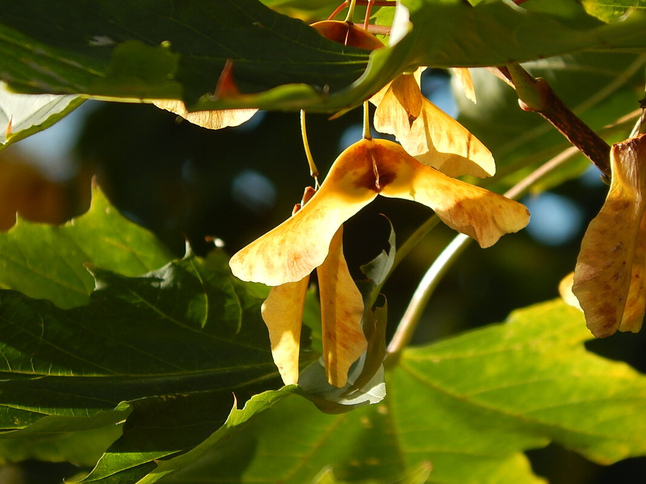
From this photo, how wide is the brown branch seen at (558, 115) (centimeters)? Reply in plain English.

The width across the brown branch seen at (558, 115) works out to 0.6 cm.

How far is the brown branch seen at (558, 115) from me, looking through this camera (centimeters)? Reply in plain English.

From the lens, the brown branch seen at (558, 115) is about 33.7 cm away.

